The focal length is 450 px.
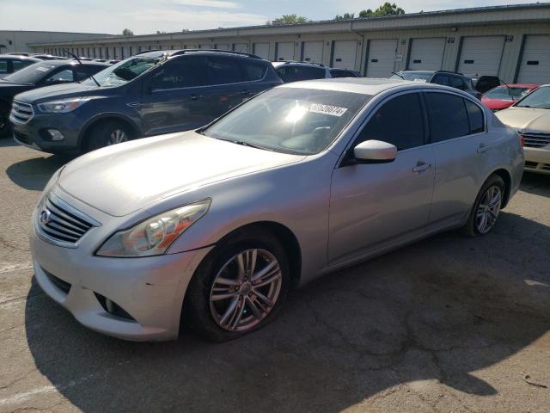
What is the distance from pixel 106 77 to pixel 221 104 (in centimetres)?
195

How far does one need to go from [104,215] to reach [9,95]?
26.3 ft

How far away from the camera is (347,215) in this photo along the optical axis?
3318 millimetres

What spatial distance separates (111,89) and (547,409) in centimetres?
663

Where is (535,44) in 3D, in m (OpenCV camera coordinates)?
(11.44, -7.10, 19.75)

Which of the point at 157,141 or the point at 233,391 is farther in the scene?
the point at 157,141

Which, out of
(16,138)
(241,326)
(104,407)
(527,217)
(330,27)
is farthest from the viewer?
(330,27)

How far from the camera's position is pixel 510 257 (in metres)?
4.56

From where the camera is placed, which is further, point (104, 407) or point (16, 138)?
point (16, 138)

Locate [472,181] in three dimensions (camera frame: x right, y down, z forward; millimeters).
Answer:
(1980, -246, 4523)

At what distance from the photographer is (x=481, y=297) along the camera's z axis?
374cm

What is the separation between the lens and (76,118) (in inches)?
257

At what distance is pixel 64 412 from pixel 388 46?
26.3 m

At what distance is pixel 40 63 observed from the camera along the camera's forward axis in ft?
33.2

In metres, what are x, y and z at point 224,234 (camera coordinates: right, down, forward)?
(-0.30, 0.16, 2.65)

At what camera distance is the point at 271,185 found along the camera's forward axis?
2928 millimetres

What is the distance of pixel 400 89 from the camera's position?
13.0ft

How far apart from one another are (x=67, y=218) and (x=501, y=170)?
4405 millimetres

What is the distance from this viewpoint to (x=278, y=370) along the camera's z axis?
267 centimetres

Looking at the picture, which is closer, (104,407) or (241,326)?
(104,407)

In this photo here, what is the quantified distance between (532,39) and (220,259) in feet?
72.4

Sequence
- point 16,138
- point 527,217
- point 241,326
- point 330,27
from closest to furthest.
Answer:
point 241,326, point 527,217, point 16,138, point 330,27

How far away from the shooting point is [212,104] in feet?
25.2
